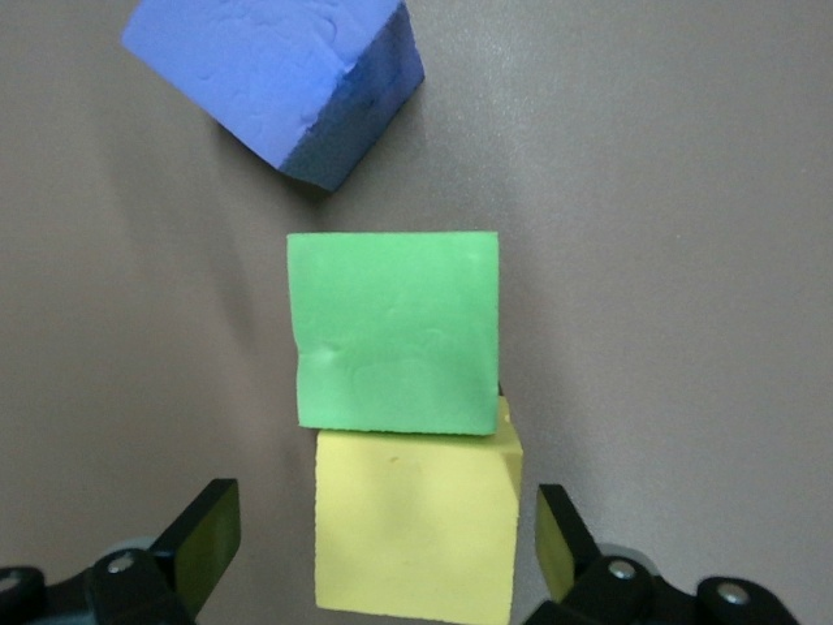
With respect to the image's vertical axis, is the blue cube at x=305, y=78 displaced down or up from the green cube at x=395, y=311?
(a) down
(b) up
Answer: b
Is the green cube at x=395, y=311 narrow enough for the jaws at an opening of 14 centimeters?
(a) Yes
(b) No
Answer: a
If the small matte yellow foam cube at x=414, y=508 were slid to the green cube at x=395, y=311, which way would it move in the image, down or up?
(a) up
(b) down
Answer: a
